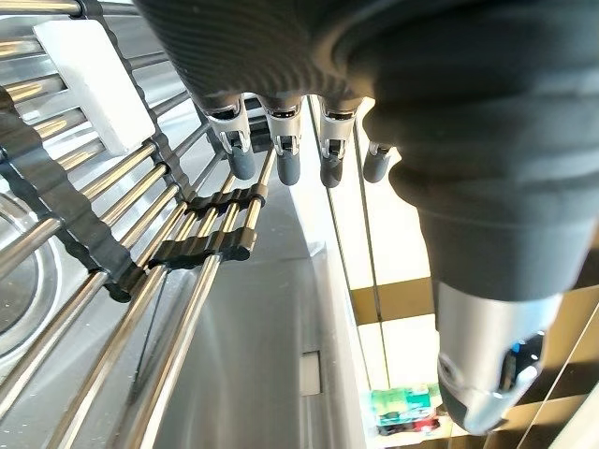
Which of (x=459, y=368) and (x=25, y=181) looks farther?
(x=25, y=181)

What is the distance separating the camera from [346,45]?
0.190 feet

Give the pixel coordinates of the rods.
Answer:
(199, 293)

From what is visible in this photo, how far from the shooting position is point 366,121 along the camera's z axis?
0.213ft

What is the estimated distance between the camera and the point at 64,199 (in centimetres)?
13.8

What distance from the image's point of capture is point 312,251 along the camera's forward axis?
1.350 ft

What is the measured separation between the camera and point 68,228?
137 mm

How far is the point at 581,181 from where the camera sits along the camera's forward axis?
0.05 meters

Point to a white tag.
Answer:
(94, 84)

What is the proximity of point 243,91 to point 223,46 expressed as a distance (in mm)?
18

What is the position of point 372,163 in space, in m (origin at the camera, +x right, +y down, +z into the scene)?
(0.039, -0.046, 0.172)

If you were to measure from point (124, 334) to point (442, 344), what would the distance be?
0.14 meters

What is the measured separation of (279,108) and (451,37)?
0.10 meters

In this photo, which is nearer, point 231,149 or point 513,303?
point 513,303

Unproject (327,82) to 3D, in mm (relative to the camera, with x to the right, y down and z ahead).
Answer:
(6, -43, 80)

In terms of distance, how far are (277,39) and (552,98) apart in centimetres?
5.6

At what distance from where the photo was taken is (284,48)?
0.07 m

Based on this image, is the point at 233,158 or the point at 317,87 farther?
the point at 233,158

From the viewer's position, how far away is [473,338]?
0.06 metres
